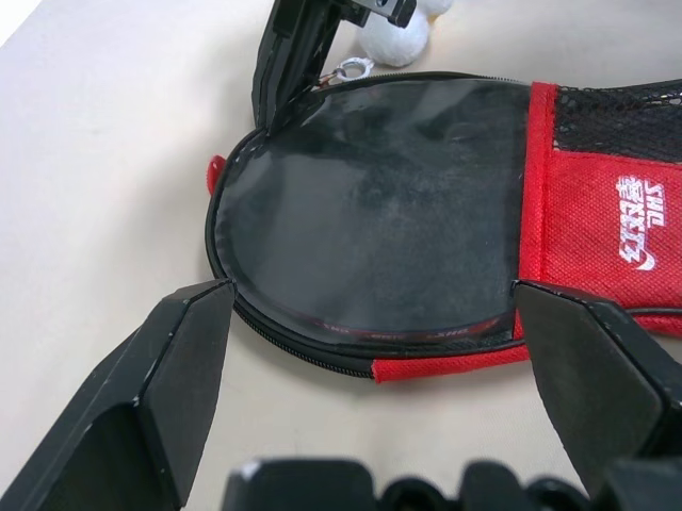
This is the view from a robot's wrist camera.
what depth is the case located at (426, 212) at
The estimated depth of the case located at (426, 212) from the camera is 0.198 m.
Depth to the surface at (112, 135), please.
Measured from the camera, the surface at (112, 135) is 0.275 m away.
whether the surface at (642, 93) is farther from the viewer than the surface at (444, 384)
Yes.
